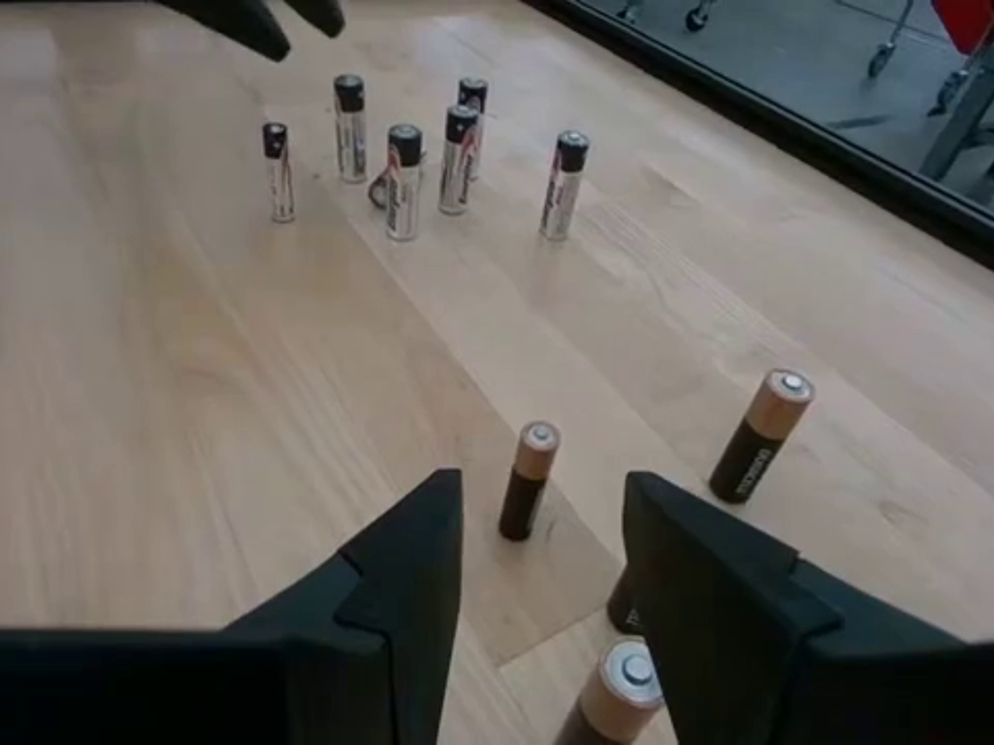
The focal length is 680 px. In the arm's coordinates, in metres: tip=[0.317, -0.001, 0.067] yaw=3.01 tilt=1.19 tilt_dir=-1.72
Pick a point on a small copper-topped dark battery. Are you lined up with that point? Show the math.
Small copper-topped dark battery: at (537, 443)
Where the gripper would land, going straight down: (511, 693)
Offset right in the picture ≈ 0.004 m
Offset up in the picture ≈ 0.044 m
Picture right, in the arm's axes = (cos(yaw), sin(yaw)) = (cos(3.01), sin(3.01)) = (-0.991, 0.131)
Picture up, in the arm's axes = (-sin(yaw), cos(yaw)) = (-0.131, -0.991)
Move = offset right × picture right + offset up × picture up = 0.004 × (-0.991, 0.131) + 0.044 × (-0.131, -0.991) = (-0.010, -0.043) m
Target = tip + move = (0.317, -0.001) + (-0.010, -0.043) = (0.307, -0.044) m
Length of the move = √((-0.010)² + (-0.043)²) = 0.044 m
Lined up (within 0.02 m)? 0.044 ≥ 0.02, so no
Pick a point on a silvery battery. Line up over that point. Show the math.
Silvery battery: at (574, 145)
Where the gripper would land, going straight down: (511, 693)
Offset right in the picture ≈ 0.028 m
Offset up in the picture ≈ 0.209 m
Picture right, in the arm's axes = (cos(yaw), sin(yaw)) = (cos(3.01), sin(3.01)) = (-0.991, 0.131)
Picture up, in the arm's axes = (-sin(yaw), cos(yaw)) = (-0.131, -0.991)
Move = offset right × picture right + offset up × picture up = 0.028 × (-0.991, 0.131) + 0.209 × (-0.131, -0.991) = (-0.055, -0.203) m
Target = tip + move = (0.317, -0.001) + (-0.055, -0.203) = (0.262, -0.204) m
Length of the move = √((-0.055)² + (-0.203)²) = 0.210 m
Lined up before the move (within 0.02 m)? 0.210 ≥ 0.02, so no
